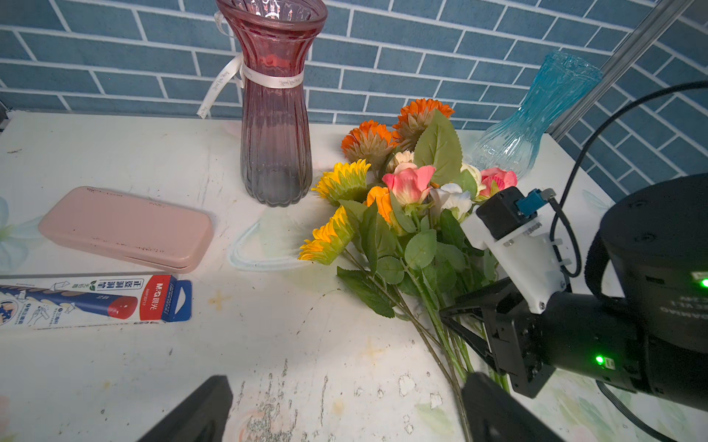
<question>What is the camera-relative position of the pink rose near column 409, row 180, in centimeters, with the axes x right, y down, z forward?</question>
<answer>(8.2, -6.8, 32.0)</answer>
